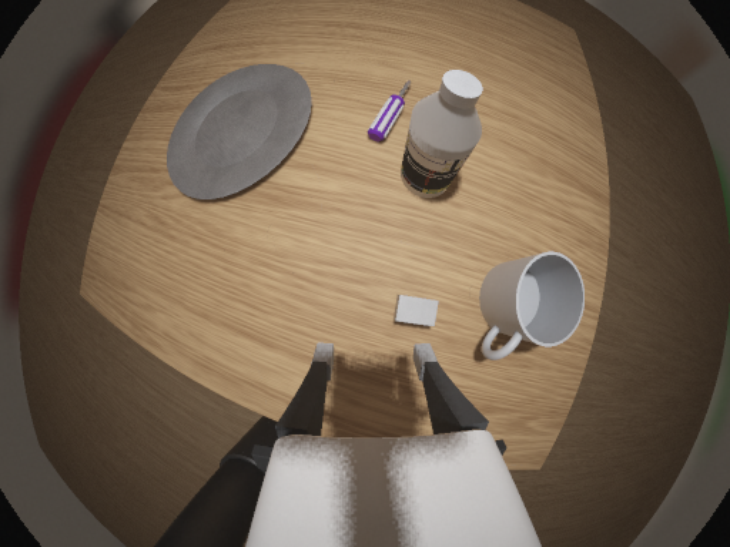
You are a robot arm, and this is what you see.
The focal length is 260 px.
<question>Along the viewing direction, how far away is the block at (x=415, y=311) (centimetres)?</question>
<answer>about 26.7 cm</answer>
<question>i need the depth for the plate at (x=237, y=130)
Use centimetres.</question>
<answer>about 32.1 cm</answer>
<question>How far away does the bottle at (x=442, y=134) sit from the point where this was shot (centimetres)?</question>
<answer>about 18.2 cm</answer>
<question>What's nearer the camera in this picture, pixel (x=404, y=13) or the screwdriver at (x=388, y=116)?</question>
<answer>the screwdriver at (x=388, y=116)</answer>
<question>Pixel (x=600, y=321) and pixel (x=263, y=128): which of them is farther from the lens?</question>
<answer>pixel (x=600, y=321)</answer>
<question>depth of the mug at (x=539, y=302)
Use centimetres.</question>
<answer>about 28.7 cm</answer>
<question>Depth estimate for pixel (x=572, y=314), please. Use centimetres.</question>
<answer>about 21.6 cm</answer>
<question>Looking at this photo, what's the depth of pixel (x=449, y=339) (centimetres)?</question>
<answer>about 29.4 cm</answer>
